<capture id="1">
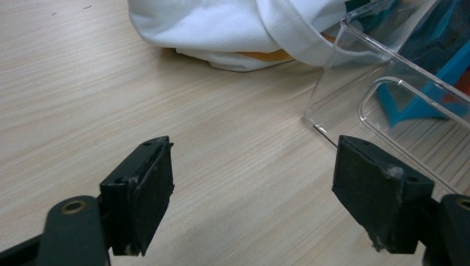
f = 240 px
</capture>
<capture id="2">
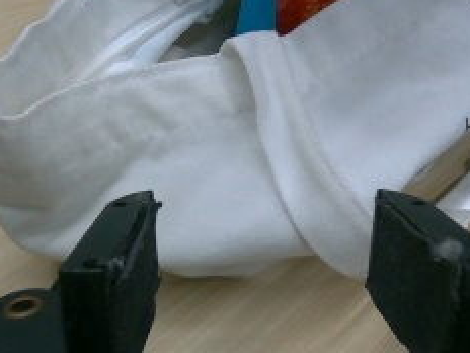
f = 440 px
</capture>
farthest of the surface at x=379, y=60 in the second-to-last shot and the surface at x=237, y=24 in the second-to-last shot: surface at x=237, y=24 in the second-to-last shot
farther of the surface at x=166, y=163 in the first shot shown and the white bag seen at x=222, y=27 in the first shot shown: white bag seen at x=222, y=27 in the first shot shown
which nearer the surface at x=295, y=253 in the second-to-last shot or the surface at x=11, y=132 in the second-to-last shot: surface at x=295, y=253 in the second-to-last shot
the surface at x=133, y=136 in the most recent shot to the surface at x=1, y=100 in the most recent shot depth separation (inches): 1.4
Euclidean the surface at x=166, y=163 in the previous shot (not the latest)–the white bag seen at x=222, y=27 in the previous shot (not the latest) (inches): 5.4
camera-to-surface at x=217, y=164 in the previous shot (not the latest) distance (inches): 6.2
